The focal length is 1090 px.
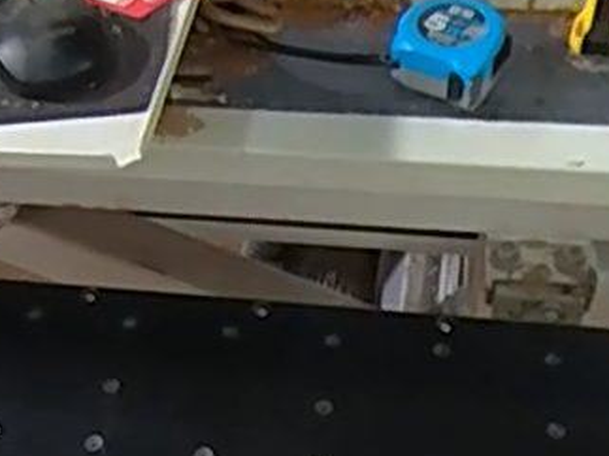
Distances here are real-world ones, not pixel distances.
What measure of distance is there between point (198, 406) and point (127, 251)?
2.101 ft

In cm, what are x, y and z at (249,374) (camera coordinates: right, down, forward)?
(-3.7, 9.8, 72.6)

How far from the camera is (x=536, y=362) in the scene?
727mm

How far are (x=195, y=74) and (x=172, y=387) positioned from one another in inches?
8.26

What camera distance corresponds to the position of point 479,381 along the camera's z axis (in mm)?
717

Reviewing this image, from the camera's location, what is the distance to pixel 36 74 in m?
0.56

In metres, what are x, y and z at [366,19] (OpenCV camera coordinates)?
(0.042, -0.145, 0.767)

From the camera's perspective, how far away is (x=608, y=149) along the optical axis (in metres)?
0.67

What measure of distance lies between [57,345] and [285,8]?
0.29m

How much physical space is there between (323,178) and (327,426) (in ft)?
0.52

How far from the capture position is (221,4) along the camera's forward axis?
72.1cm

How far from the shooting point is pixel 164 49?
589 millimetres

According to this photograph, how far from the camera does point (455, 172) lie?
669mm

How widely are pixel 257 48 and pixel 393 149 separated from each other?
0.13m

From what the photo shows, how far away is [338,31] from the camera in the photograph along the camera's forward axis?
755 mm

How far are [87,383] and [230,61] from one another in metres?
0.24

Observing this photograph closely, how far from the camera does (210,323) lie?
75.3cm

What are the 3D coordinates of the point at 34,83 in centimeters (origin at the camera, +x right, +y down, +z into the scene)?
(-14.3, -7.7, 56.6)
